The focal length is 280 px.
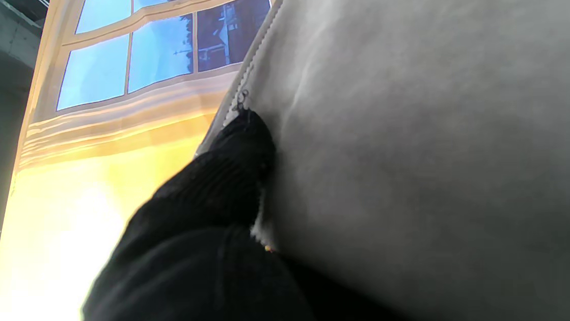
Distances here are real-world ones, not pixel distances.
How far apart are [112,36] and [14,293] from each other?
0.66m

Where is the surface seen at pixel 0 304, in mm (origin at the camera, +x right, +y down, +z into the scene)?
(-575, 292, 526)

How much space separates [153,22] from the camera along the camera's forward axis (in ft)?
2.47

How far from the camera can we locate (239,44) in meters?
0.68

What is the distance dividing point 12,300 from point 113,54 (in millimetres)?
611

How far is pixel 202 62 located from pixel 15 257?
58.4 centimetres

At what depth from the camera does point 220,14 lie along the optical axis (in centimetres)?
73.0

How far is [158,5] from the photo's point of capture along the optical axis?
77.7 cm

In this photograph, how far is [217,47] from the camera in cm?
68.2

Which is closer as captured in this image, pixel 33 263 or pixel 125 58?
pixel 33 263

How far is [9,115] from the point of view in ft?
6.39

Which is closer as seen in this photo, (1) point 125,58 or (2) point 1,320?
(2) point 1,320

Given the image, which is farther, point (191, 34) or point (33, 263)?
point (191, 34)

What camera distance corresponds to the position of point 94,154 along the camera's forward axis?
24.01 inches

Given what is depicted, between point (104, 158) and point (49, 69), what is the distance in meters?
0.40

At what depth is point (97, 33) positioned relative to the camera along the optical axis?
773mm

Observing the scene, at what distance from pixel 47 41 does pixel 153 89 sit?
47.5 centimetres

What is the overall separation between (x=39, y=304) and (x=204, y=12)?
768 mm

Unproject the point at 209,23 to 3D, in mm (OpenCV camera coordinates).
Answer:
(-202, -362, 720)

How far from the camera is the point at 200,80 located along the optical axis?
0.65 metres

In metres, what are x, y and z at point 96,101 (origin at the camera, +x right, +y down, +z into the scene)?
(-0.476, -0.148, 0.671)
